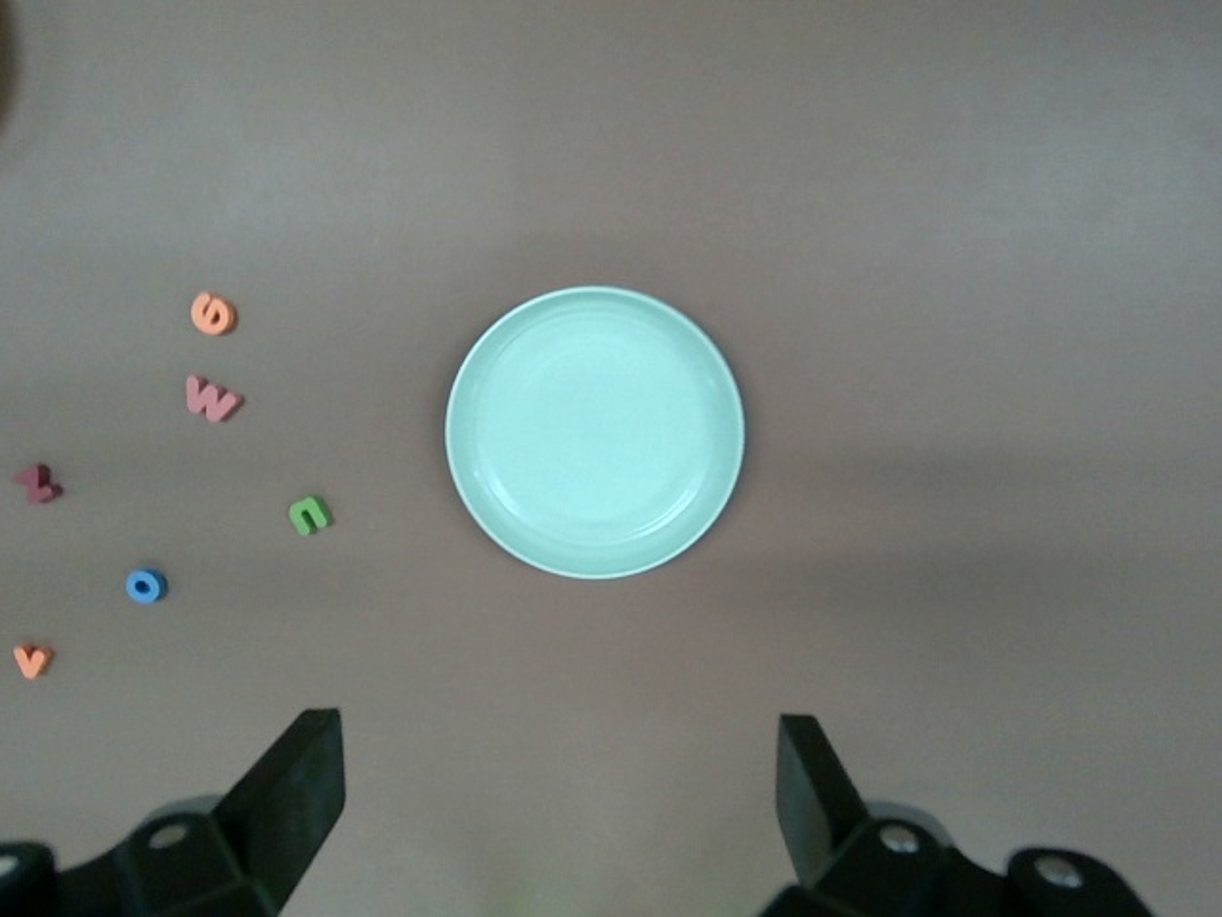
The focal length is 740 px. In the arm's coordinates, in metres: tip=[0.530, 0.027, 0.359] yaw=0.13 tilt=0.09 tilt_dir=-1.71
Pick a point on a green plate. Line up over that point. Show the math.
Green plate: at (594, 434)
Spot straight below the gripper: (607, 443)
Error right in the picture ≈ -0.008 m
Error up in the picture ≈ 0.006 m
Picture right, in the arm's axes = (cos(yaw), sin(yaw)) = (cos(0.13), sin(0.13)) = (0.992, 0.130)
Picture up, in the arm's axes = (-sin(yaw), cos(yaw)) = (-0.130, 0.992)
Move = error right * picture right + error up * picture up = -0.008 * (0.992, 0.130) + 0.006 * (-0.130, 0.992) = (-0.009, 0.005) m
Goal = tip + move = (0.530, 0.027) + (-0.009, 0.005) = (0.521, 0.032) m
Length of the move = sqrt((-0.009)^2 + 0.005^2) = 0.010 m
Lined up to begin with (within 0.02 m)? 0.010 < 0.02, so yes
